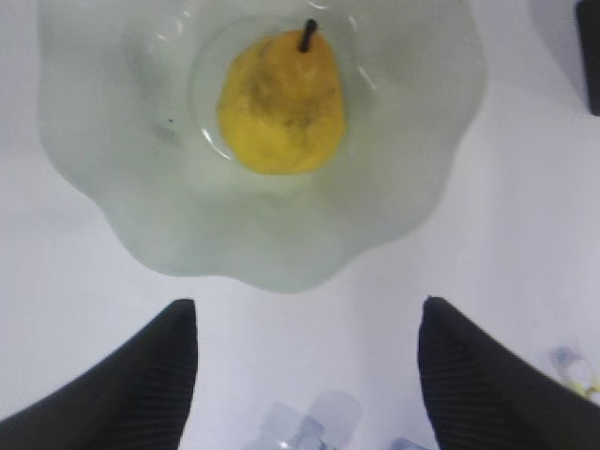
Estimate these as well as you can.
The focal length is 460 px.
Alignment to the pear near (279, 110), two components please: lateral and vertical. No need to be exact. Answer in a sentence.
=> That's 1 centimeter to the left and 4 centimeters up.
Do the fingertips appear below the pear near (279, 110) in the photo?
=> Yes.
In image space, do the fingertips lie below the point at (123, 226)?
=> Yes.
